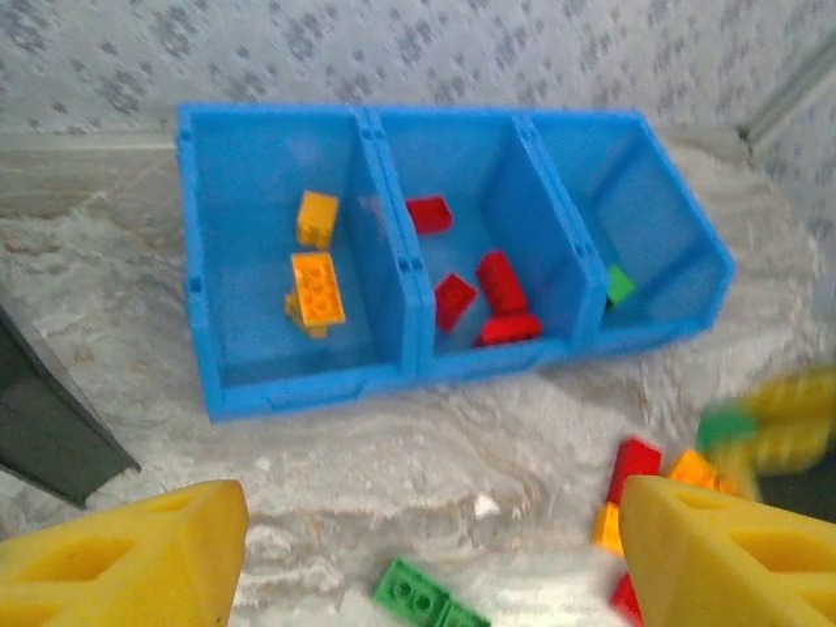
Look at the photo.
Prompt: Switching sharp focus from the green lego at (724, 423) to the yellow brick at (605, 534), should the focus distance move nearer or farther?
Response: farther

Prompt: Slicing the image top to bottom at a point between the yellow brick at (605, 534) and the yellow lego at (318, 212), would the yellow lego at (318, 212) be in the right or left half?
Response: left

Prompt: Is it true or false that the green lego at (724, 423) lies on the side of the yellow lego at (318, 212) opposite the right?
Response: false

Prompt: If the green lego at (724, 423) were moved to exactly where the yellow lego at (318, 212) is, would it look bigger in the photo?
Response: no

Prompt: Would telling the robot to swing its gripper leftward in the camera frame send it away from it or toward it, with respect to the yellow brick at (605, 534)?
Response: away from it

